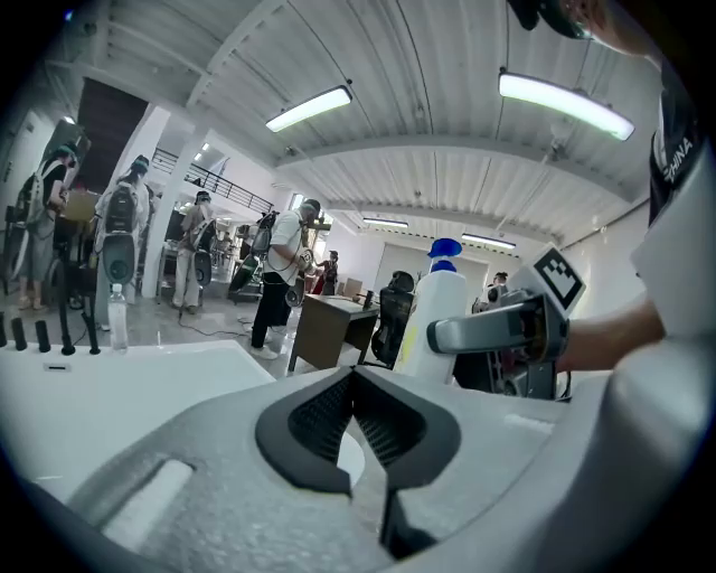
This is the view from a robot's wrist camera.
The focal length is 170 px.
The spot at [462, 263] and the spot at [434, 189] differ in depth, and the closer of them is the spot at [434, 189].
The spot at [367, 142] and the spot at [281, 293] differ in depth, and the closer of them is the spot at [281, 293].
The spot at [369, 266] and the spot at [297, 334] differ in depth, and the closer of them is the spot at [297, 334].
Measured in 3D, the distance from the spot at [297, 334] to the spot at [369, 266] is 374cm.
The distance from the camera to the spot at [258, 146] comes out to 222cm.
